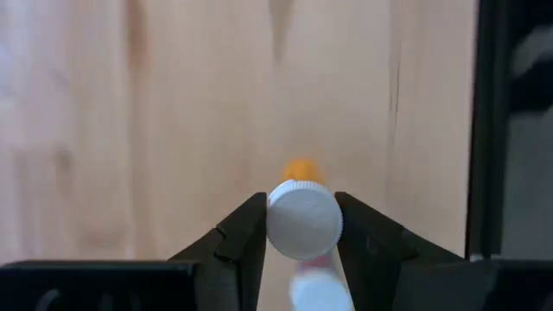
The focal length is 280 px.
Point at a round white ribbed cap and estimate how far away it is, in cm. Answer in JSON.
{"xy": [304, 212], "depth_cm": 9.2}
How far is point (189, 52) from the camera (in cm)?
19.5
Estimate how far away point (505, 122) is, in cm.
18.3
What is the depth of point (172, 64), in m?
0.196
